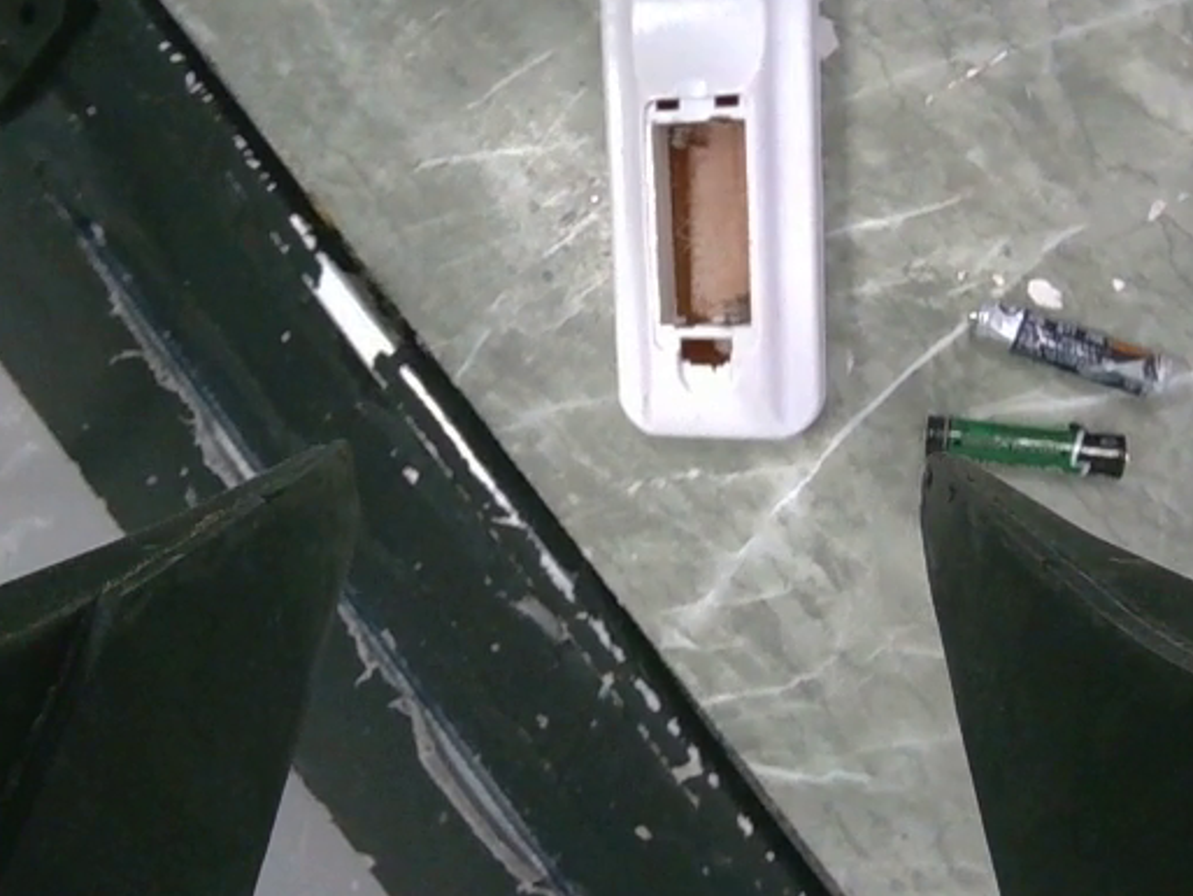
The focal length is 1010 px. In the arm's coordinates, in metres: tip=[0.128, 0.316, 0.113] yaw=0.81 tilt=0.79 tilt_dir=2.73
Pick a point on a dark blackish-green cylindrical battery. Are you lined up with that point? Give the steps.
Dark blackish-green cylindrical battery: at (1026, 445)
Going straight down, the gripper lands at: (769, 381)
Offset right in the picture ≈ 0.055 m
Offset up in the picture ≈ -0.014 m
Picture right, in the arm's axes = (cos(yaw), sin(yaw)) = (cos(0.81), sin(0.81)) = (0.689, 0.724)
Picture up, in the arm's axes = (-sin(yaw), cos(yaw)) = (-0.724, 0.689)
Move = offset right × picture right + offset up × picture up = 0.055 × (0.689, 0.724) + (-0.014) × (-0.724, 0.689) = (0.048, 0.030) m
Goal = tip + move = (0.128, 0.316) + (0.048, 0.030) = (0.176, 0.346) m
Length of the move = √(0.048² + 0.030²) = 0.057 m
Lined up (within 0.02 m)? 0.057 ≥ 0.02, so no
